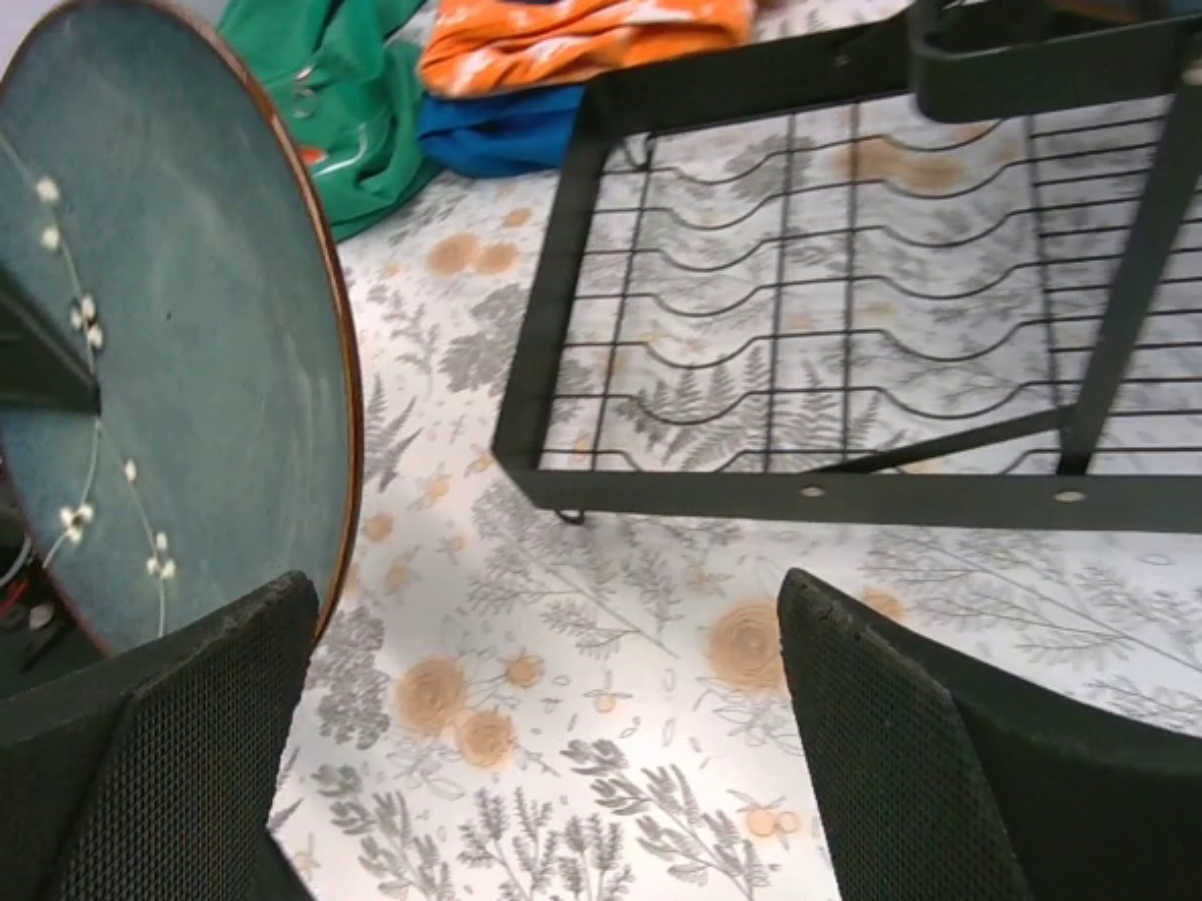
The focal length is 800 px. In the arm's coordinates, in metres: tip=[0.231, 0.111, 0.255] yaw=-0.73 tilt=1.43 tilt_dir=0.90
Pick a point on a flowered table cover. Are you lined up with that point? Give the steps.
Flowered table cover: pixel (544, 765)
Where the gripper would land if lowered straight down: (746, 805)
Offset right in the image: about -0.094 m
Offset up in the image: about 0.023 m
Image right, in the arm's axes = (cos(yaw), sin(yaw)) = (cos(-0.73), sin(-0.73)) = (0.745, -0.667)
Image up, in the arm's axes = (-sin(yaw), cos(yaw)) = (0.667, 0.745)
Move = offset right * image right + offset up * image up = -0.094 * (0.745, -0.667) + 0.023 * (0.667, 0.745) = (-0.055, 0.080) m
Goal = tip + move = (0.231, 0.111) + (-0.055, 0.080) = (0.176, 0.191) m
Distance to move = sqrt((-0.055)^2 + 0.080^2) = 0.097 m
Lined up (within 0.02 m)? 0.097 >= 0.02, so no
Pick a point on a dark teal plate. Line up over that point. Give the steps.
Dark teal plate: pixel (147, 200)
Where the gripper would land if lowered straight down: (746, 805)
Offset right in the image: about -0.121 m
Offset up in the image: about 0.133 m
Image right, in the arm's axes = (cos(yaw), sin(yaw)) = (cos(-0.73), sin(-0.73)) = (0.745, -0.667)
Image up, in the arm's axes = (-sin(yaw), cos(yaw)) = (0.667, 0.745)
Move = offset right * image right + offset up * image up = -0.121 * (0.745, -0.667) + 0.133 * (0.667, 0.745) = (-0.001, 0.180) m
Goal = tip + move = (0.231, 0.111) + (-0.001, 0.180) = (0.230, 0.291) m
Distance to move = sqrt((-0.001)^2 + 0.180^2) = 0.180 m
Lined up to begin with (within 0.02 m)? 0.180 >= 0.02, so no
